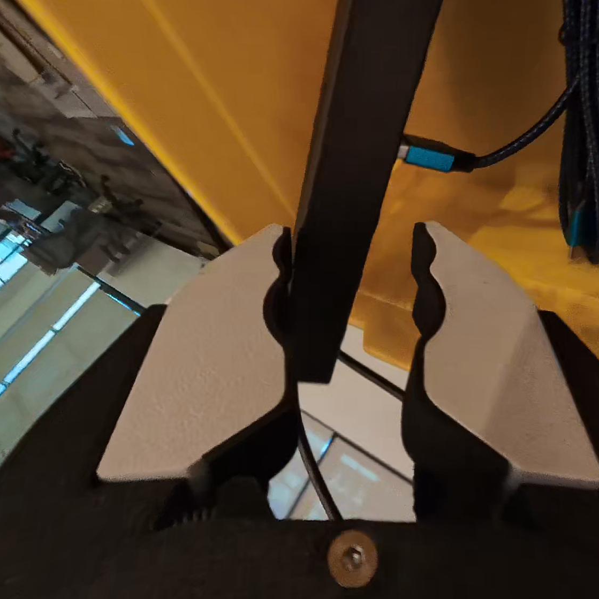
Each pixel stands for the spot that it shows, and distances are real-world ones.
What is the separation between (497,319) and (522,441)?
29 millimetres

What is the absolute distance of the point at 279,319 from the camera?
104 mm

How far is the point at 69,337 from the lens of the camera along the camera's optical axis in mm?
5021

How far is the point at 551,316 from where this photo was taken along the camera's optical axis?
86mm

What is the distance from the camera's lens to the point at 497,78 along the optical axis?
0.151m

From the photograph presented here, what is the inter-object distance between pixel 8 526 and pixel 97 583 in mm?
18

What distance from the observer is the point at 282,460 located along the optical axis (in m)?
0.081

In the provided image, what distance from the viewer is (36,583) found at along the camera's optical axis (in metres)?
0.058

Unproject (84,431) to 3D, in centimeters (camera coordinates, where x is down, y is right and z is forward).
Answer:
(2.0, -3.2, 7.4)

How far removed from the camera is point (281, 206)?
176 millimetres

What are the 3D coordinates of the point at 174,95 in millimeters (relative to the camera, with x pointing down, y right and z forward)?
(-64, -38, 135)

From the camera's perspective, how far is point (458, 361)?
0.078 meters

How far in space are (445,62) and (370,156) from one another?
8.3 centimetres

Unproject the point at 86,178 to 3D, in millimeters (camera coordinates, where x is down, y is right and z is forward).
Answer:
(-1317, -2189, 4818)

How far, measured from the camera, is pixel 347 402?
2949 millimetres
